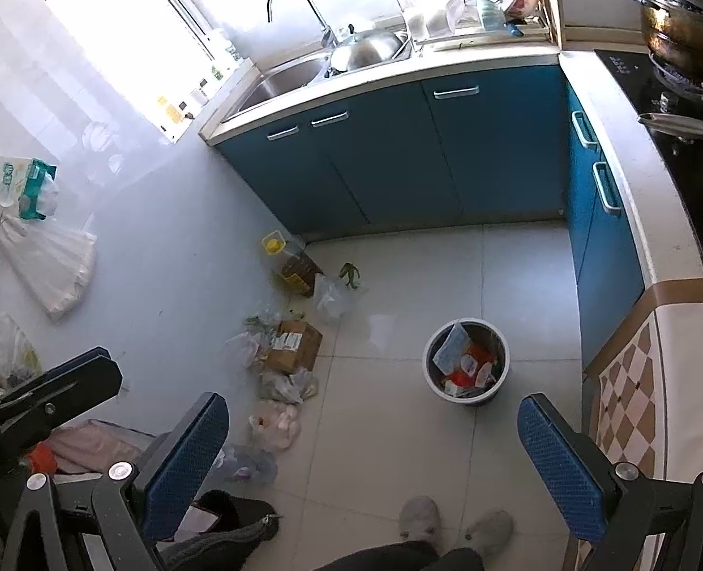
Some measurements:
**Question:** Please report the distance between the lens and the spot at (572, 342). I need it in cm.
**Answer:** 101.4 cm.

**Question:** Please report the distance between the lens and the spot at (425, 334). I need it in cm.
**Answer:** 128.9 cm.

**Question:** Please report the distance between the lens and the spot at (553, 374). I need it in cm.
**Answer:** 99.6 cm.

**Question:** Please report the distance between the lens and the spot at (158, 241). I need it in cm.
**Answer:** 101.5 cm.

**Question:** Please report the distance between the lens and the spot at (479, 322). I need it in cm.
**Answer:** 94.8 cm.

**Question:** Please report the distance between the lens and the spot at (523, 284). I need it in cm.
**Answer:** 120.1 cm.

